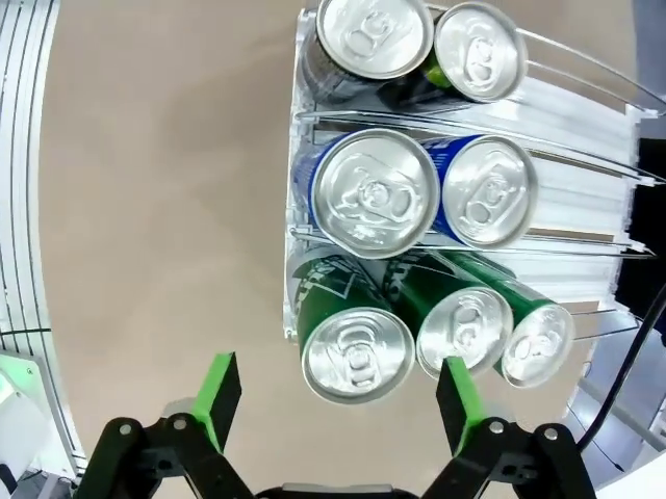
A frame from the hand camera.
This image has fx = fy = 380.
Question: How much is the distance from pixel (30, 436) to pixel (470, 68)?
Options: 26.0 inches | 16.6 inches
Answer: 26.0 inches

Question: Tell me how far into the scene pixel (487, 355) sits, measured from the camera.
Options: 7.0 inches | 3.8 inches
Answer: 7.0 inches

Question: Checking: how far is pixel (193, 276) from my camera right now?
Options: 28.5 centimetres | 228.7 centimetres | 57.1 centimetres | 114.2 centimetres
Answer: 28.5 centimetres

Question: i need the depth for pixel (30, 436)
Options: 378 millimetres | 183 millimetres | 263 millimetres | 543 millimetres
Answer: 378 millimetres

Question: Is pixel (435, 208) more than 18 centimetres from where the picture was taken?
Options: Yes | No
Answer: No

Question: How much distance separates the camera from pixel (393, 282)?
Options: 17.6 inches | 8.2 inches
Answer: 8.2 inches

